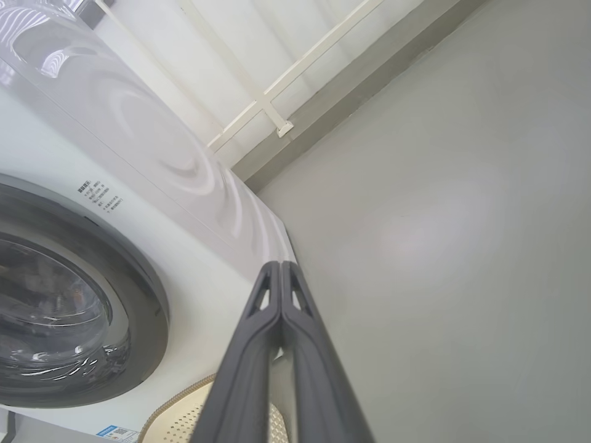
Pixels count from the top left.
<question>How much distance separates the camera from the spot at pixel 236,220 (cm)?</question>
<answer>63.2cm.</answer>
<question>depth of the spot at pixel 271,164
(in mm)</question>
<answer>1297mm.</answer>
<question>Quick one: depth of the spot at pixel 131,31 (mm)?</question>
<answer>1168mm.</answer>
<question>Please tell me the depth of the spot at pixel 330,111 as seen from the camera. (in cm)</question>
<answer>127.4cm.</answer>
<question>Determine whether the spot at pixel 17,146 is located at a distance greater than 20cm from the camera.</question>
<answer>Yes.</answer>
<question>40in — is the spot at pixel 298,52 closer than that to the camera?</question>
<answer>No.</answer>
